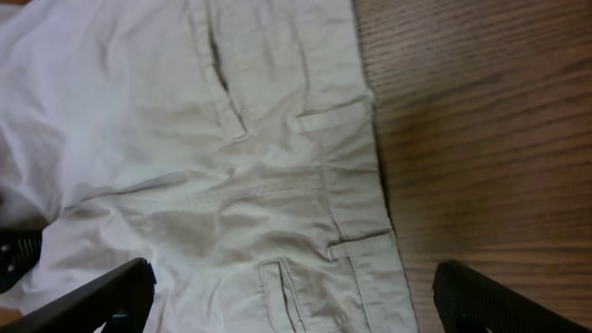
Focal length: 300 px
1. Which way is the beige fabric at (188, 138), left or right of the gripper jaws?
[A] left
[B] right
[A]
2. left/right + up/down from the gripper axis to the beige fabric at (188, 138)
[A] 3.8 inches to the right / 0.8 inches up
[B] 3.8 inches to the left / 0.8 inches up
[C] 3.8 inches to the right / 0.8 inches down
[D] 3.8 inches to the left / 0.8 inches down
[D]
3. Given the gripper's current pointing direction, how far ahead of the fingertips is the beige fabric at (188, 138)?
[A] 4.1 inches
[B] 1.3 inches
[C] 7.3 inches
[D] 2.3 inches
[C]
